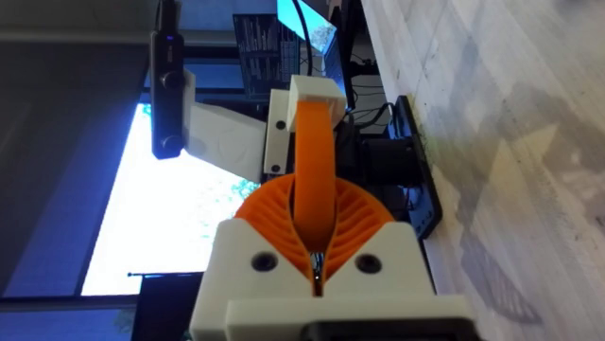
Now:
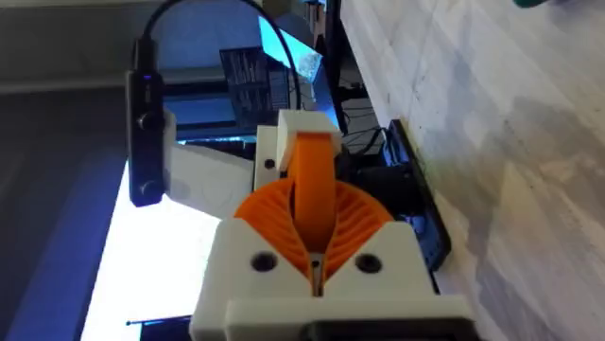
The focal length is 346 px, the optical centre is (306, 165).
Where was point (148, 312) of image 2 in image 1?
[148, 266]
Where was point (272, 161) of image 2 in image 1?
[283, 122]
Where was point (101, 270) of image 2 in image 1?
[105, 220]
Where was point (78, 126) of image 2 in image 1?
[87, 81]
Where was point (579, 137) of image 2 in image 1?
[565, 117]
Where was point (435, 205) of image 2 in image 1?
[431, 178]
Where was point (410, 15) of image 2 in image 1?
out of view
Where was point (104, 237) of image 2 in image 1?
[108, 192]
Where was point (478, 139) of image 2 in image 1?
[477, 117]
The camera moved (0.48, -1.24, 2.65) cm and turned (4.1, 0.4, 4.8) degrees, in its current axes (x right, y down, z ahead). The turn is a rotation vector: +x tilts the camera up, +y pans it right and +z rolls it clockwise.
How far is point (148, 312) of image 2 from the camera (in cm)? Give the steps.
In image 1: (148, 266)
Lens distortion: small
Corrected for the turn = (148, 266) rotated by (-4.1, -0.4, -4.8) degrees = (151, 307)
Shift in y = 307 - 312 = -5 px, too small to triangulate
Estimated depth ~ 201.1 cm
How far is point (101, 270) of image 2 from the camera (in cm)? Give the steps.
In image 1: (105, 220)
Lens distortion: small
Corrected for the turn = (105, 220) rotated by (-4.1, -0.4, -4.8) degrees = (105, 263)
Shift in y = 263 - 270 = -7 px, too small to triangulate
Estimated depth ~ 211.5 cm
